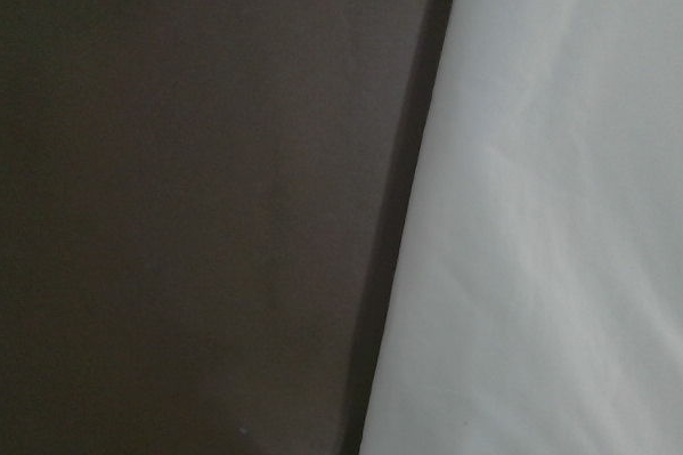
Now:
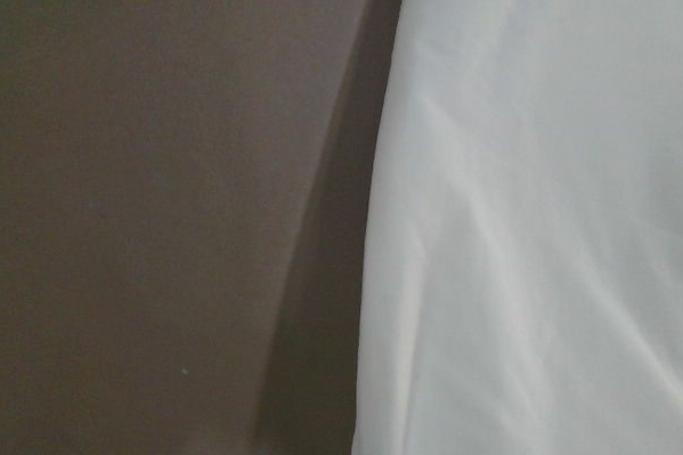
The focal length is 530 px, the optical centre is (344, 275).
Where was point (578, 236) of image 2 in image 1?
[637, 272]
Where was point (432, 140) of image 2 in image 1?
[486, 181]
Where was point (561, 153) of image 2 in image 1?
[618, 186]
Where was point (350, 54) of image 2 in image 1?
[401, 94]
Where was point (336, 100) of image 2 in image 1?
[388, 143]
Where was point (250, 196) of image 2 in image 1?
[303, 246]
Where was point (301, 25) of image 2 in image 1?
[351, 67]
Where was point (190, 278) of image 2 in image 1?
[245, 333]
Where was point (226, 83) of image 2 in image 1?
[277, 132]
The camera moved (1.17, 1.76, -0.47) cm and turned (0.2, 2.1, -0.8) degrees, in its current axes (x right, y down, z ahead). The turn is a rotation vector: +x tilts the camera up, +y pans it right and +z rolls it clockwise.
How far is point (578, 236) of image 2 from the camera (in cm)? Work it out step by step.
In image 1: (637, 272)
Lens distortion: small
Corrected for the turn = (637, 272) rotated by (-0.2, -2.1, 0.8) degrees = (612, 278)
Parallax in y = 278 - 236 = 42 px
Pixels from centre = 278 - 275 = 3 px
Depth = (focal length · move down - pixels from centre · move ahead) / parallax = (530 · 1.76 - 3 · (-0.47)) / 42 = (932.8 - (-1.41)) / 42 = 934.21 / 42 = 22.2 cm
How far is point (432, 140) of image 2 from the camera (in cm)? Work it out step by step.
In image 1: (486, 181)
Lens distortion: small
Corrected for the turn = (486, 181) rotated by (-0.2, -2.1, 0.8) degrees = (467, 186)
Parallax in y = 186 - 140 = 46 px
Pixels from centre = 186 - 275 = -89 px
Depth = (focal length · move down - pixels from centre · move ahead) / parallax = (530 · 1.76 - (-89) · (-0.47)) / 46 = (932.8 - 41.83) / 46 = 890.97 / 46 = 19.4 cm
